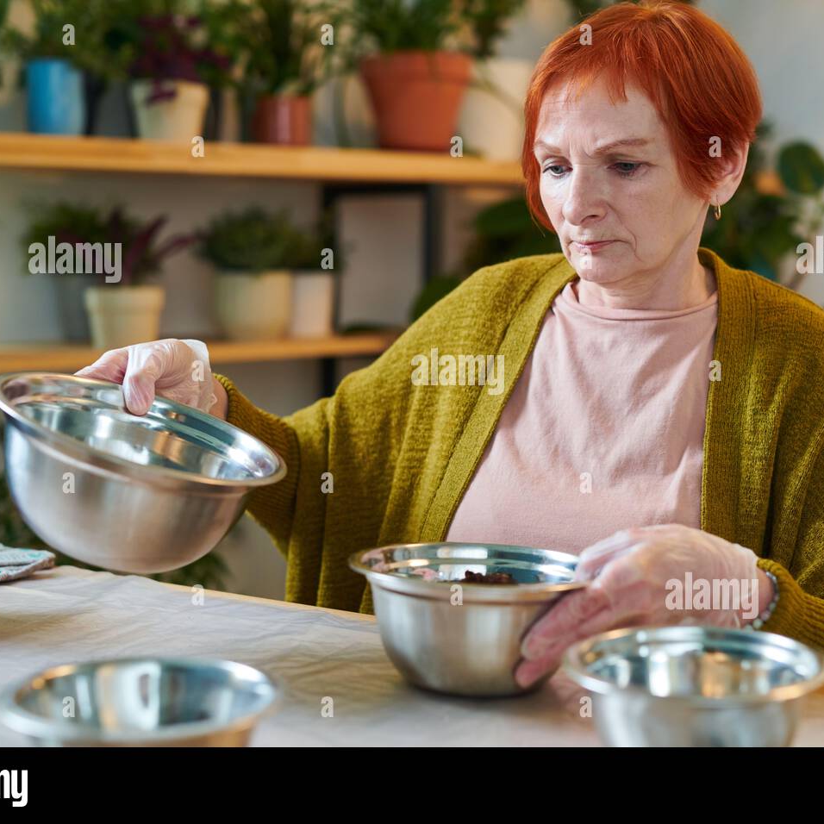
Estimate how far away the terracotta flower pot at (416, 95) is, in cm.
294.3
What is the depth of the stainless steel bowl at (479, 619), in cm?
97.5
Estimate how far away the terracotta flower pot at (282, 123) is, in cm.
278.5
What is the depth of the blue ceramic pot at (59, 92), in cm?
241.8
